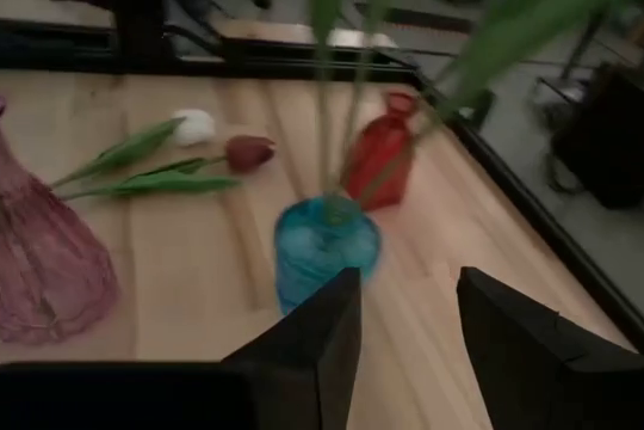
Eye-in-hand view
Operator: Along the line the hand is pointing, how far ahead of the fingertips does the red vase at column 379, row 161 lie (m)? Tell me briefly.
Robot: Approximately 0.250 m.
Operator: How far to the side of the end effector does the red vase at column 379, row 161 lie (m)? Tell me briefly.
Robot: Approximately 0.009 m to the left.
